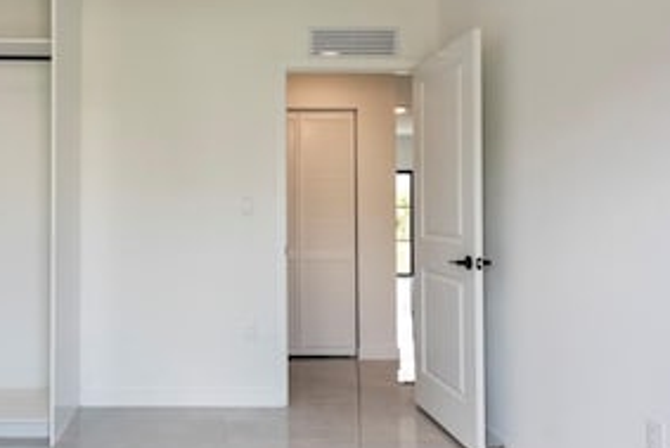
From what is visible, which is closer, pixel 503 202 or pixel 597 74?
pixel 597 74

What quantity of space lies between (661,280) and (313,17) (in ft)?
8.23

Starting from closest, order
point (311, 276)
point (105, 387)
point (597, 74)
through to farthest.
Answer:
point (597, 74)
point (105, 387)
point (311, 276)

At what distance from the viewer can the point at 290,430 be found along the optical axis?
364cm

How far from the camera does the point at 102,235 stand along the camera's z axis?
3794 mm

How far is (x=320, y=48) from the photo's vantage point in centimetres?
405

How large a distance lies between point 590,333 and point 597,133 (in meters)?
0.74

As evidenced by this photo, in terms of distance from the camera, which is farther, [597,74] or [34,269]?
[34,269]

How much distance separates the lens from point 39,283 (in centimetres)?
372

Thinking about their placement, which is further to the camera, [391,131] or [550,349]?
[391,131]

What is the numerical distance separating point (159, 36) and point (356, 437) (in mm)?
2531

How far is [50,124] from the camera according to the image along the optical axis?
3409mm

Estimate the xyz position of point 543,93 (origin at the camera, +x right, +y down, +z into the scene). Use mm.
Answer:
(858, -568, 3019)

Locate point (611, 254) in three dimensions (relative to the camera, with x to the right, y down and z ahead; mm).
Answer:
(949, 99, 2577)

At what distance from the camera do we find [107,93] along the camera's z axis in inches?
149

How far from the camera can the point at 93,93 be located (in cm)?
376

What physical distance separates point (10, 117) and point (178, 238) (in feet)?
4.08

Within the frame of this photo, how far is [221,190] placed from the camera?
3.94 m

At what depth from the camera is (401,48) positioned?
417 centimetres

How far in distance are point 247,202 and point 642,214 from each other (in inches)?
86.3

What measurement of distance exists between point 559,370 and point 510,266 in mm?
568

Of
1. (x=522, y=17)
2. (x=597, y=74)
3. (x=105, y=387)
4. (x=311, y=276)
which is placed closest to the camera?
(x=597, y=74)

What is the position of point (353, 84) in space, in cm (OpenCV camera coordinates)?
(11, -113, 538)
